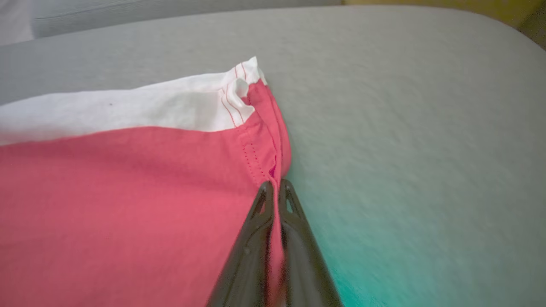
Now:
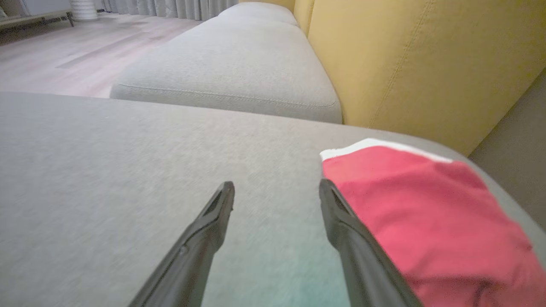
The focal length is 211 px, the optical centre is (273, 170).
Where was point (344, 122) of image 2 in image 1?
[343, 2]
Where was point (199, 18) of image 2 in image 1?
out of view
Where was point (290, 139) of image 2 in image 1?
[255, 50]
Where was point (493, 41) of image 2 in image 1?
out of view
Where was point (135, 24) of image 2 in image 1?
out of view
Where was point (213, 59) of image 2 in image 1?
out of view
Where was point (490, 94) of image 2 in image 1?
out of view
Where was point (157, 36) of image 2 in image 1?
out of view
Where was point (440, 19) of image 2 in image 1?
out of view
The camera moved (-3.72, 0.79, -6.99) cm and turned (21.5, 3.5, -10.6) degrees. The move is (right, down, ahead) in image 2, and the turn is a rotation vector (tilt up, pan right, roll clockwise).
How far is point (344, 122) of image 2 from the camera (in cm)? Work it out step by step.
In image 1: (343, 2)
Lens distortion: small
Without the rotation = (343, 2) rotated by (-21.5, -3.5, 10.6) degrees = (336, 118)
Disparity in x = 336 - 344 = -8 px, too small to triangulate
Depth by eye ≈ 55.0 cm
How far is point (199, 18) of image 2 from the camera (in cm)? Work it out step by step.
In image 1: out of view, so can't triangulate
Depth by eye ≈ 300.7 cm
